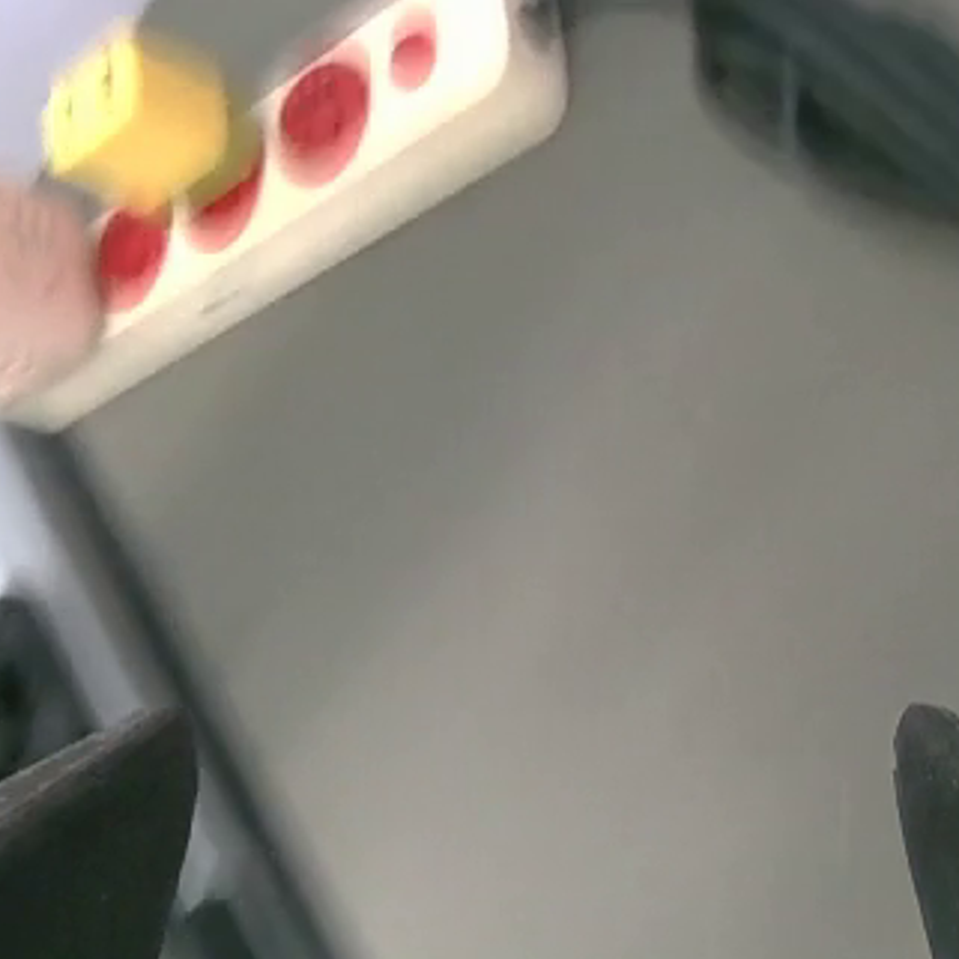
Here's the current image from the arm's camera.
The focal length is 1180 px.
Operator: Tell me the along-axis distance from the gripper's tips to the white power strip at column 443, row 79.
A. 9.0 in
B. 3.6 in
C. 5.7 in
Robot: A
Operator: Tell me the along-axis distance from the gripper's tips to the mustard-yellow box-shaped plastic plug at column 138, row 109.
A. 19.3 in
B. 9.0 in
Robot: B
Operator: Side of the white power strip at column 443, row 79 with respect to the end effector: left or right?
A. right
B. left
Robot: B
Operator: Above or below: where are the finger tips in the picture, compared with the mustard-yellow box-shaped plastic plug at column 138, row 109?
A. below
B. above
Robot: A
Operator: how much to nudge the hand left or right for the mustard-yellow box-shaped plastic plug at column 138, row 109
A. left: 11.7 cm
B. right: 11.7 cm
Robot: A
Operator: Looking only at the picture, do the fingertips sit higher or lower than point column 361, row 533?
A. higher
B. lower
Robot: B
